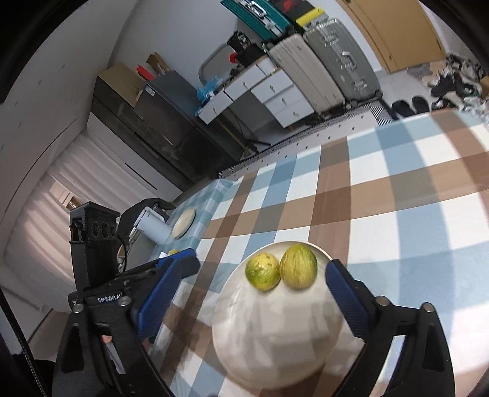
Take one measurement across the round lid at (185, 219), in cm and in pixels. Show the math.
Actual size ≈ 20.0 cm
Edge pixels: (173, 238), (194, 207)
Apparent size = √((194 - 173)² + (238 - 207)²) = 37 px
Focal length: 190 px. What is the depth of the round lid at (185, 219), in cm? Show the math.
Depth = focal length × actual size / apparent size = 190 × 20.0 / 37 = 102.7 cm
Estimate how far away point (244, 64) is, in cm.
133.0
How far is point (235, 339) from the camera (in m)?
0.23
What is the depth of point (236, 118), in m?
2.10
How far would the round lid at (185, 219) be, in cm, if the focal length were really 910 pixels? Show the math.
Depth = focal length × actual size / apparent size = 910 × 20.0 / 37 = 491.9 cm
